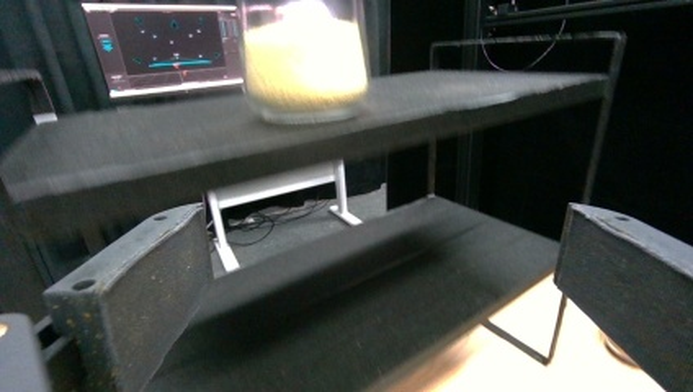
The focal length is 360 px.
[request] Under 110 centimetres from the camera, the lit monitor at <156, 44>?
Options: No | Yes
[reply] No
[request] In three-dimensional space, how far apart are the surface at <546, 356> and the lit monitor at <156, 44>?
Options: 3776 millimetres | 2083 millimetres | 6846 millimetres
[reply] 2083 millimetres
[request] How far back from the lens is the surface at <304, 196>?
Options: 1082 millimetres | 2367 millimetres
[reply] 2367 millimetres
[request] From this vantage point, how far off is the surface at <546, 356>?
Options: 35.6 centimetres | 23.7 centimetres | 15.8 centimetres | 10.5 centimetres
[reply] 35.6 centimetres
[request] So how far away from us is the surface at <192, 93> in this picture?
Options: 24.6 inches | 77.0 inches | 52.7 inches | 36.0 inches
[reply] 77.0 inches
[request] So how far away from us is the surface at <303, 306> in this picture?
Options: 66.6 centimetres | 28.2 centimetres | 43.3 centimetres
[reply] 43.3 centimetres
